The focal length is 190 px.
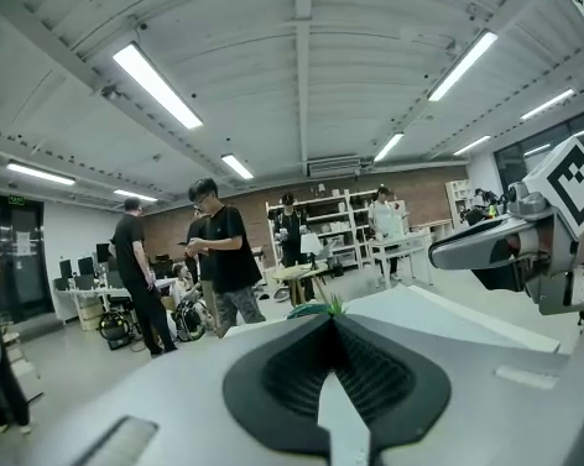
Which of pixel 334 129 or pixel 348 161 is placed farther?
pixel 348 161

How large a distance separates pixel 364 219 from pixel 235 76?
3652 mm

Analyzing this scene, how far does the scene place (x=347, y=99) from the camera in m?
2.130

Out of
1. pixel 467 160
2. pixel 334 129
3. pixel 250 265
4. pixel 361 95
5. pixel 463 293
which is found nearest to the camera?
pixel 250 265

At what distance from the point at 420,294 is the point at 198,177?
4.632 m

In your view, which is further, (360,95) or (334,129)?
(334,129)

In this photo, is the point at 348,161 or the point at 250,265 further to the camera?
the point at 348,161

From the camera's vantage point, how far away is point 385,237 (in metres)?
2.378

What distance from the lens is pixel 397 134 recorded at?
2597mm

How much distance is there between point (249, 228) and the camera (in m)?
4.749

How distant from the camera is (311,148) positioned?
3.549 meters

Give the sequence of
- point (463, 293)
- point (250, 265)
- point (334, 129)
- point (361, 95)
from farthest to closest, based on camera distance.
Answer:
1. point (334, 129)
2. point (361, 95)
3. point (463, 293)
4. point (250, 265)

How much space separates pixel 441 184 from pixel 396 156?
145.3 cm

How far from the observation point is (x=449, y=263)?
0.145 m

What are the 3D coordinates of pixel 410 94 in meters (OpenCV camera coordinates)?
(1.616, -2.019, 1.942)

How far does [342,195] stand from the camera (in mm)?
4106

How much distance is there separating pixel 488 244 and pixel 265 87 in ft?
8.053

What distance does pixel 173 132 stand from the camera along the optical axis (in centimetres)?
235.6

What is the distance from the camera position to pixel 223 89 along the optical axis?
1.769m

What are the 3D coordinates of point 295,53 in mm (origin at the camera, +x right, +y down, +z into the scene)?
(-49, -1733, 1391)

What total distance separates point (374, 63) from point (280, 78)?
3.500 ft

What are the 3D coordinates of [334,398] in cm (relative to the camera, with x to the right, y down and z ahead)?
(6.9, 32.7, 29.2)

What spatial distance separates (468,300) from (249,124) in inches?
143.93
